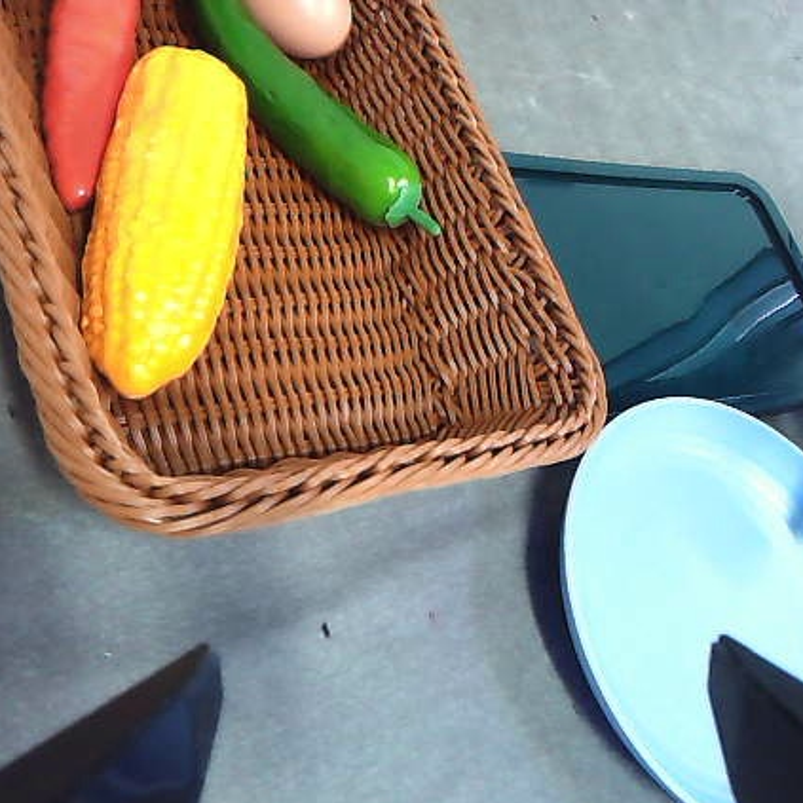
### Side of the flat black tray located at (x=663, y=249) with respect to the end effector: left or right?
right

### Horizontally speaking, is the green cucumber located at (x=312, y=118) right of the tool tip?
No.

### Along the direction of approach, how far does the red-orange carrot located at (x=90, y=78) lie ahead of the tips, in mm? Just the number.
226

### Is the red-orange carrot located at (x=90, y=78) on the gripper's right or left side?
left

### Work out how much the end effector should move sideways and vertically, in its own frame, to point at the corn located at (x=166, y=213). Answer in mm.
97 to the left and 47 up

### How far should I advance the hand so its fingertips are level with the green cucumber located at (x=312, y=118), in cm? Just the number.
27.5

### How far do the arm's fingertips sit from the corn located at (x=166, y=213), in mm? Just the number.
209

